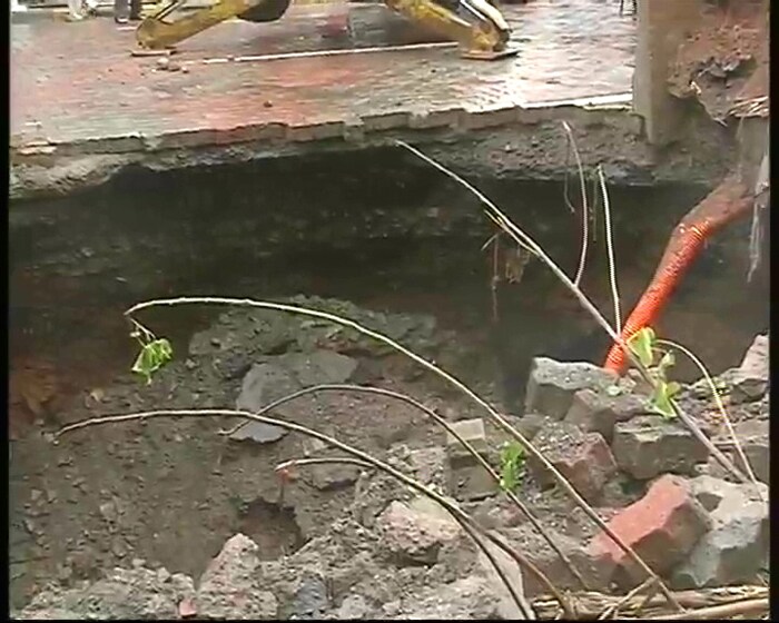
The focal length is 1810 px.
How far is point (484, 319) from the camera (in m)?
3.756
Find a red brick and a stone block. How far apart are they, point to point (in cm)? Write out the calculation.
Red brick: at (654, 530), depth: about 355.0 cm
Stone block: at (727, 536), depth: about 356.8 cm
Gap in the image plane: about 14.6 cm
Depth gap = 356.8 - 355.0 = 1.8 cm
Distance = sqrt(gap in the image plane^2 + depth gap^2) = sqrt(14.6^2 + 1.8^2) = 14.7 cm
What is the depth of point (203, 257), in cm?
370.4
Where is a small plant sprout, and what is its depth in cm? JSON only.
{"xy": [657, 371], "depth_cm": 368.3}
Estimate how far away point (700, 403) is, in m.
3.703
